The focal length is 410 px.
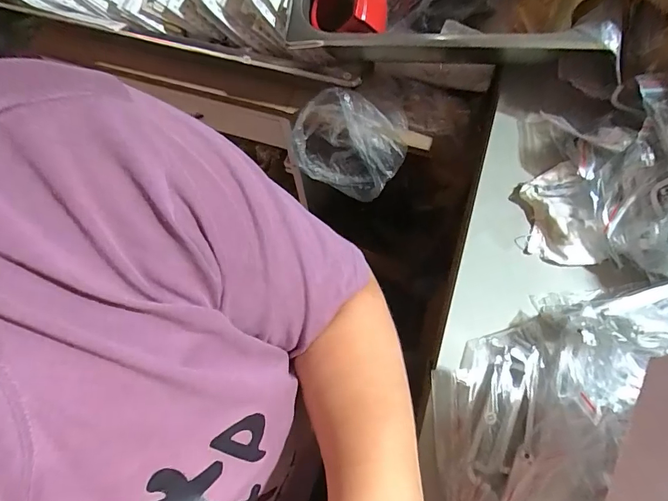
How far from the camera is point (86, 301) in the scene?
0.525 ft

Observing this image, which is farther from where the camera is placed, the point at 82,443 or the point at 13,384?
the point at 82,443

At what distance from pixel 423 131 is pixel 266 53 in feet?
0.720

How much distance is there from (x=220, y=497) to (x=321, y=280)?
0.456ft

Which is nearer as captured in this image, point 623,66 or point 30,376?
point 30,376

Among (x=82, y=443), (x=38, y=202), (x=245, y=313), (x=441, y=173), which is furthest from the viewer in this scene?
(x=441, y=173)

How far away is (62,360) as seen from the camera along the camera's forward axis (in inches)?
6.16

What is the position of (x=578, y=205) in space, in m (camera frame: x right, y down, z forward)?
(0.236, -0.043, 0.400)

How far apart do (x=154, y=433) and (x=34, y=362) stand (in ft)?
0.224

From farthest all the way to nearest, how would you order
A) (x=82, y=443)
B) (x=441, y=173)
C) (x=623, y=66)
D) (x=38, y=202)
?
(x=441, y=173)
(x=623, y=66)
(x=82, y=443)
(x=38, y=202)

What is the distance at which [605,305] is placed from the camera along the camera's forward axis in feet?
1.137

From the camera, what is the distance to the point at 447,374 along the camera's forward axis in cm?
35.9

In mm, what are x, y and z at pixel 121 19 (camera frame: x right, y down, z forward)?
(-265, -288, 516)

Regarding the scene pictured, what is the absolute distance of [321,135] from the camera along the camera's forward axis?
559 mm

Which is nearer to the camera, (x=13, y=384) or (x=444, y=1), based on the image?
(x=13, y=384)

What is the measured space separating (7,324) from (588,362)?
36.3 centimetres

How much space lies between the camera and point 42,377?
0.499 feet

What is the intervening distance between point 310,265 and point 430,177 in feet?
2.264

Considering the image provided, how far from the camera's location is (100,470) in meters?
0.180

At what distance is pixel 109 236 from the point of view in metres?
0.159

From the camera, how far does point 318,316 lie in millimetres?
278

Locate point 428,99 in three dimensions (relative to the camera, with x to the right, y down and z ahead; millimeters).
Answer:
(117, -188, 516)

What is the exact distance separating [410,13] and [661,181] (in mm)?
289
